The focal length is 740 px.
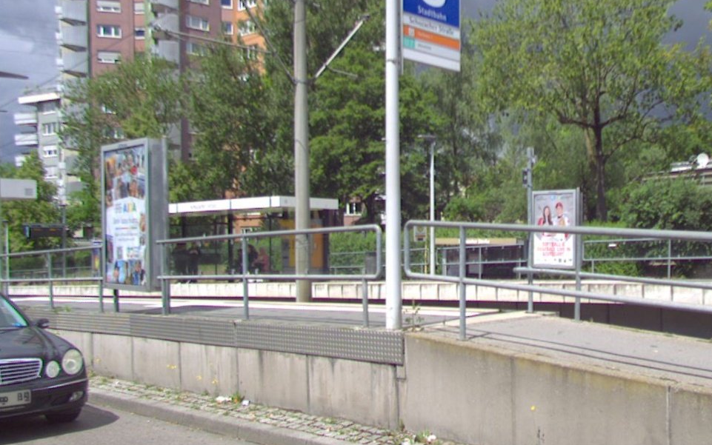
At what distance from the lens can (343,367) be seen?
21.3 ft

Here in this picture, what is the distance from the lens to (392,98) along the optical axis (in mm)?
6215

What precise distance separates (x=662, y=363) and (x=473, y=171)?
57.2 metres

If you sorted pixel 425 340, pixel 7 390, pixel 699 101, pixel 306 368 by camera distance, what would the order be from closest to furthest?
pixel 425 340
pixel 306 368
pixel 7 390
pixel 699 101

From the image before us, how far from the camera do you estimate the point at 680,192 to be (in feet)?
81.7

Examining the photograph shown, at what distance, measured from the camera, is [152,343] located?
362 inches

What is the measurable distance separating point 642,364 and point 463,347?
134 cm

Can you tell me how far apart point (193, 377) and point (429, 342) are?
3.67 m

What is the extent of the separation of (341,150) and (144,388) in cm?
3780

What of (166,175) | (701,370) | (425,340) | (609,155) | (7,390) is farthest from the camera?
(609,155)

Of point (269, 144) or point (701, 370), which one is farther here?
point (269, 144)

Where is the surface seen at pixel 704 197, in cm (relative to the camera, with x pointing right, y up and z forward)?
(1188, 87, 2403)

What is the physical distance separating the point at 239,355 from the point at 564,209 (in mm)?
11640

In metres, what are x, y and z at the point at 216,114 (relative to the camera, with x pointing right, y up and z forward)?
(-9.01, 6.88, 50.92)

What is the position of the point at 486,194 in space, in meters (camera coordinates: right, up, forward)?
(10.43, 2.16, 57.96)

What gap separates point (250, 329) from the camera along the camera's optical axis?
7567mm

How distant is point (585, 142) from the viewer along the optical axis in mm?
40417

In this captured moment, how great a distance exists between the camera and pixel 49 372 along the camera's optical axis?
8.02 metres

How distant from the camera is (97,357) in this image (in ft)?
34.0

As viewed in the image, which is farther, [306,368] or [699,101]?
[699,101]

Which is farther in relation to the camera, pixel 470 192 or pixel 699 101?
pixel 470 192

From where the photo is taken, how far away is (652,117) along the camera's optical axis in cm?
3288

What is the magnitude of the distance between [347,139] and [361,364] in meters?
40.2
